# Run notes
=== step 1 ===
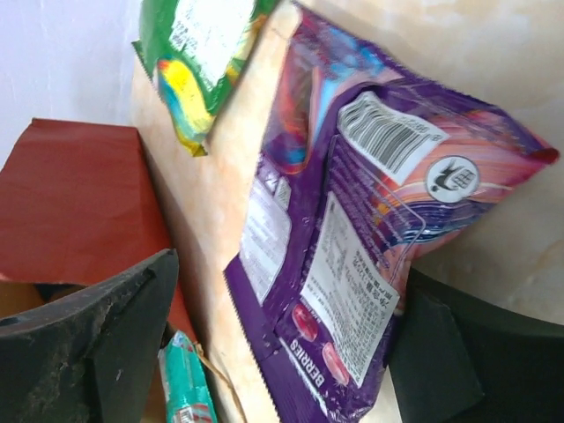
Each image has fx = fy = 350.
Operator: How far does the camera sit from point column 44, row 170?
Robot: Approximately 31.3 centimetres
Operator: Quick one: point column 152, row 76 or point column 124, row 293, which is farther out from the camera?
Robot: Point column 152, row 76
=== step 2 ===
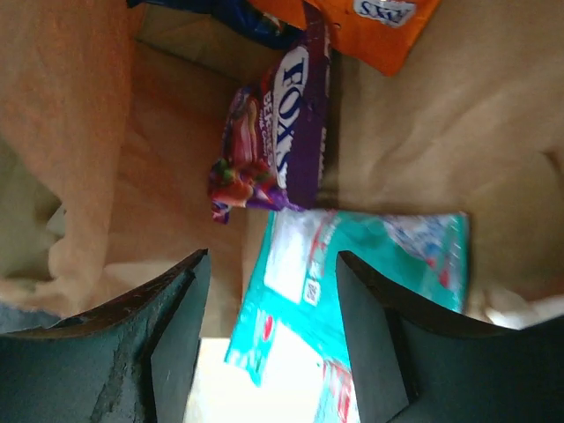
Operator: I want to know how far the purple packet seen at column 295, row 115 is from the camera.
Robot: Approximately 20.8 centimetres
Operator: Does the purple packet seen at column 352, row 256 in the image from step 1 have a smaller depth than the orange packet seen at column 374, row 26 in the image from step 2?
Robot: Yes
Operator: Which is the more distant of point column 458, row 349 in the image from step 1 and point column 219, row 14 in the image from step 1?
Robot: Point column 219, row 14 in the image from step 1
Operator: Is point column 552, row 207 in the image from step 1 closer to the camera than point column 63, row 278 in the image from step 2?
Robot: Yes
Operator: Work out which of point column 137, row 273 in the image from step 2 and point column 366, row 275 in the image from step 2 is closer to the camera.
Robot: Point column 366, row 275 in the image from step 2
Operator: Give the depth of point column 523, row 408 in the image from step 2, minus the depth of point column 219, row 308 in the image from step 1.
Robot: -26.3 centimetres
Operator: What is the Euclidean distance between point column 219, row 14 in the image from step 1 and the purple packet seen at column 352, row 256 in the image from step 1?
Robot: Approximately 16.5 centimetres
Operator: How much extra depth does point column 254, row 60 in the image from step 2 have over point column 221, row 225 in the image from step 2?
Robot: Approximately 4.6 centimetres
